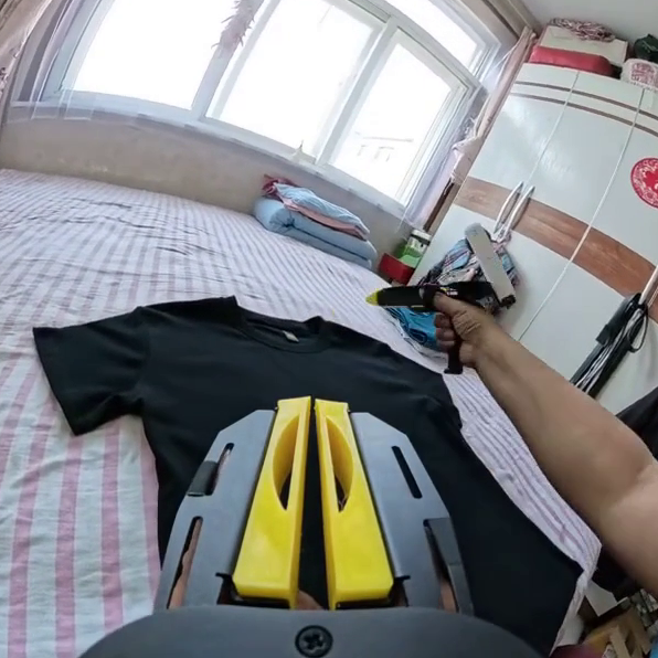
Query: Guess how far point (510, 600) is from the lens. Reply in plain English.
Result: Along the camera's viewing axis, point (510, 600) is 32.2 cm out.
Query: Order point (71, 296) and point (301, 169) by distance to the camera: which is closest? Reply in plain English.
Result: From the camera's viewpoint, the closer of point (71, 296) and point (301, 169) is point (71, 296).
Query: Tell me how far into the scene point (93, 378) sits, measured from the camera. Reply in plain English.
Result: In this image, the depth of point (93, 378) is roughly 39.4 cm.
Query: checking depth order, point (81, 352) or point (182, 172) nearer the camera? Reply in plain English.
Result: Of point (81, 352) and point (182, 172), the lower depth value goes to point (81, 352).
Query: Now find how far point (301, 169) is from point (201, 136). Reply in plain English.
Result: As the crow flies, point (201, 136) to point (301, 169) is 90.0 cm.
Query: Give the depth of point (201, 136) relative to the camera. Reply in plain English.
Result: Point (201, 136) sits 214.6 cm from the camera.
